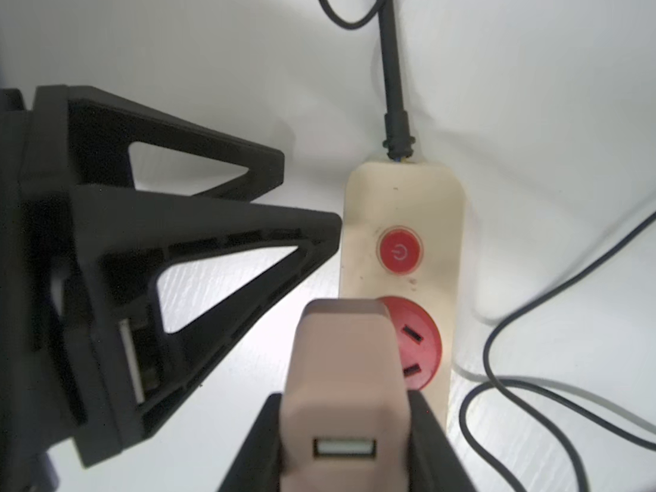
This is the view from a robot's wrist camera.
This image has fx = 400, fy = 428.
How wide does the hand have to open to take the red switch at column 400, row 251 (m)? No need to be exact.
Just about 0.02 meters.
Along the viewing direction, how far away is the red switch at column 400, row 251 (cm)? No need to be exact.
Looks like 16 centimeters.
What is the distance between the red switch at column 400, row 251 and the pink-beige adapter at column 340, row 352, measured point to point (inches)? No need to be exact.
roughly 3 inches
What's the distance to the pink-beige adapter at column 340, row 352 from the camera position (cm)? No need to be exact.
8 centimeters or so.
